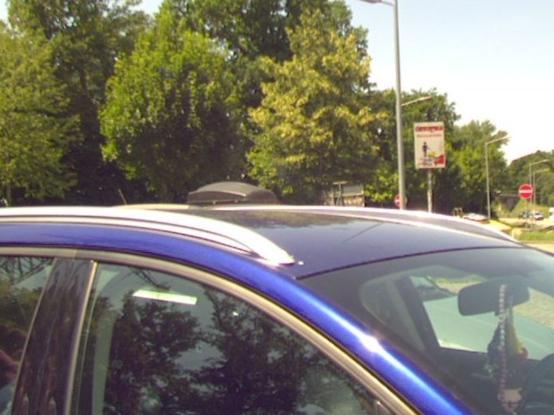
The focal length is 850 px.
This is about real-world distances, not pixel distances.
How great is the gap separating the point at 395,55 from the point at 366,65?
3.36m

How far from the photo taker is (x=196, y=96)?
3502 centimetres

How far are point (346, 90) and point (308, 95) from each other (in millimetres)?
1226

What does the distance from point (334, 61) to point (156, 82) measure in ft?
43.1

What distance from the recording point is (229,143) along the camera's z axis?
122 ft

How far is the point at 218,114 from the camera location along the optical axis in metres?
35.3

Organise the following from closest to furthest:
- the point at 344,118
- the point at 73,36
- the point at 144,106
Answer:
the point at 344,118
the point at 144,106
the point at 73,36

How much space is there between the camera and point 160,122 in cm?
3433

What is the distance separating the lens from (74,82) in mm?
50597

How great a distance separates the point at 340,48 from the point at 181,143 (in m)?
12.2

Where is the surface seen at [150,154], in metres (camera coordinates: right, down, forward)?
(-5.30, -2.16, 35.58)

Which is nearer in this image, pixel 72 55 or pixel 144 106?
pixel 144 106

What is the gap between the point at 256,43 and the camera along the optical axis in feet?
234

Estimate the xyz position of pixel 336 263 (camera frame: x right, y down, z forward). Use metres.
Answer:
(0.17, 0.16, 2.52)

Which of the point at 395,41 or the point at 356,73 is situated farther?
the point at 395,41

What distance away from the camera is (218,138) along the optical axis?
36.7 meters

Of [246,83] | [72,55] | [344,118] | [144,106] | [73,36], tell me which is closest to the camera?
[344,118]

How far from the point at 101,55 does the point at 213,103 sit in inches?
818

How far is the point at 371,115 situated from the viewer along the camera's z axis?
24.0m

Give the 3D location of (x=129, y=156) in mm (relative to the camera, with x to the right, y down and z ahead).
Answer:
(-6071, -2031, 34954)

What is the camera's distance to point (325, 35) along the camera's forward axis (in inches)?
975

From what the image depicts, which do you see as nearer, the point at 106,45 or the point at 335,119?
the point at 335,119

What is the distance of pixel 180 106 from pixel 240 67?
114ft
